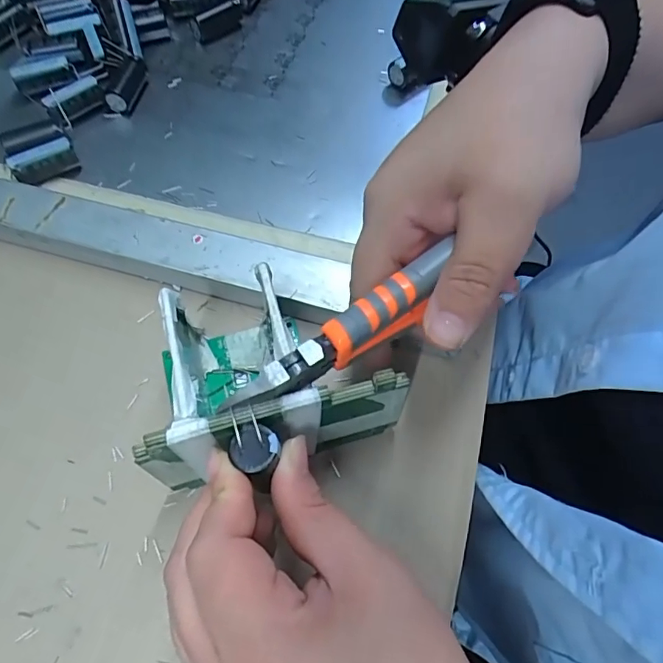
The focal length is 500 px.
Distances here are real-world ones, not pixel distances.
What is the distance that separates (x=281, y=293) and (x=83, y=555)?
0.486 feet

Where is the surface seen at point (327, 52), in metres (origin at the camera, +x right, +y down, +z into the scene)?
(-0.003, -0.209, 0.375)

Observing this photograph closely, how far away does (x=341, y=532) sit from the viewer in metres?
0.173

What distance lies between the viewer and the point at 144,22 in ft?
1.179

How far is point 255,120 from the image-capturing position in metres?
0.339

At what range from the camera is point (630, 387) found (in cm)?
17.9

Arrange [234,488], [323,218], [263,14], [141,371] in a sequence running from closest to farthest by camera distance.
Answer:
[234,488] → [141,371] → [323,218] → [263,14]

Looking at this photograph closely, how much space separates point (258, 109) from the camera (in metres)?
0.346

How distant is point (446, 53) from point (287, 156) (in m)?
0.132

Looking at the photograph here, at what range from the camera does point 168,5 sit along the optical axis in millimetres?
375

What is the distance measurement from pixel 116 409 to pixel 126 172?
6.13 inches

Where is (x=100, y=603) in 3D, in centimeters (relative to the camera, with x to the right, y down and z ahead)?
(-9.7, 11.4, 21.0)

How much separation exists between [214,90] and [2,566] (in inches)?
12.19

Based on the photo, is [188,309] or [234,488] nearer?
[234,488]

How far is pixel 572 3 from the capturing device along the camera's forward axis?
178 mm

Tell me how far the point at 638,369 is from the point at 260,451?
5.41 inches

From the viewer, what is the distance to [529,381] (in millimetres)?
263

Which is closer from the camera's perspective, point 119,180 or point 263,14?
point 119,180

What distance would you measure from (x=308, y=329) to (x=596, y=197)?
15.6 cm

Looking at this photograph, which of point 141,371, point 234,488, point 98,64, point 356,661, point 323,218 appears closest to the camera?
point 356,661

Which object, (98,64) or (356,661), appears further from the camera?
(98,64)

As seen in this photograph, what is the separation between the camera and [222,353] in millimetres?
258

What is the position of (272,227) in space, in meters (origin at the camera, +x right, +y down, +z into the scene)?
(-0.035, -0.062, 0.298)
